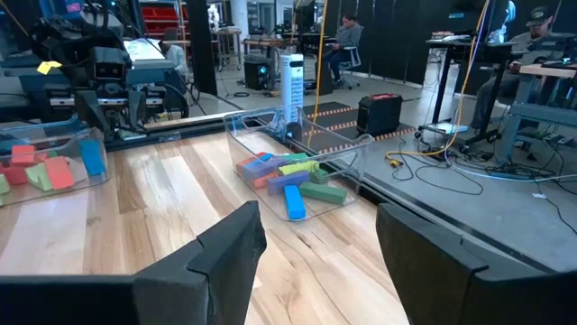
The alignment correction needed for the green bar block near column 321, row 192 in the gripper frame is 0.03 metres right and 0.16 metres down.
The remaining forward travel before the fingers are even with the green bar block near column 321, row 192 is 0.34 metres.
